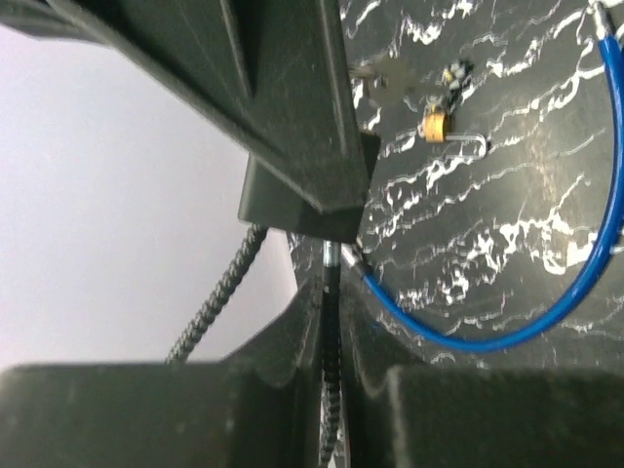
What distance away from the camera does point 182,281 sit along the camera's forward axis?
0.727m

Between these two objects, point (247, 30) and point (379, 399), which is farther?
point (247, 30)

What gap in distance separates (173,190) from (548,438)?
78.4 cm

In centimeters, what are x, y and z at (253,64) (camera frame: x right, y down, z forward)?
(-1.3, -3.9, 9.8)

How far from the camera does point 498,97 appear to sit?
40.6 cm

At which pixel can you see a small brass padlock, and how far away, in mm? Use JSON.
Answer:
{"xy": [435, 126], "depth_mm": 463}

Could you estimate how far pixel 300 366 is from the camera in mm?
73

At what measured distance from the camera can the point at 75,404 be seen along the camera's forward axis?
0.108 ft

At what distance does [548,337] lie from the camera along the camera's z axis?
381 millimetres

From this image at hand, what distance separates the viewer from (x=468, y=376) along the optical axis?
0.033m

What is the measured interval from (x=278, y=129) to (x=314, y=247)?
63.5 centimetres

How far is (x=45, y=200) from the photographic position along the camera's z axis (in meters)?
0.662

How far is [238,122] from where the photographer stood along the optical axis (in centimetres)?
10.1

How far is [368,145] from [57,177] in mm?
704

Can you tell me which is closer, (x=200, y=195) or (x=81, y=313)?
(x=81, y=313)

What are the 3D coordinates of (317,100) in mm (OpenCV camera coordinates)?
(1, -31, 99)

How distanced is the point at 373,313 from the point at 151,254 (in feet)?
1.245

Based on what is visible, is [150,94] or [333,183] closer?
[333,183]
